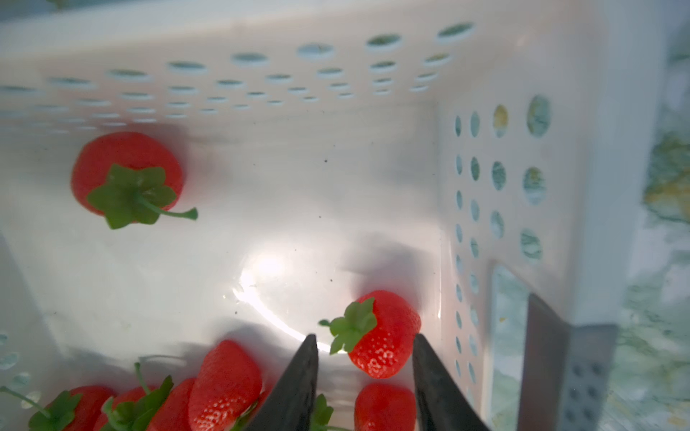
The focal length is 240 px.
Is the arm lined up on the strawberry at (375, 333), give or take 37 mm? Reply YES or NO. YES
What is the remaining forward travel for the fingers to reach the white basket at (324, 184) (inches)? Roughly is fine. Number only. 2
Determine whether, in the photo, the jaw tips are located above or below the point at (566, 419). above
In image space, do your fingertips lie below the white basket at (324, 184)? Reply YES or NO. YES
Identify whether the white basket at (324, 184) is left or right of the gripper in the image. left
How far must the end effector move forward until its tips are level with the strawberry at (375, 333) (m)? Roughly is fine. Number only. 0.02
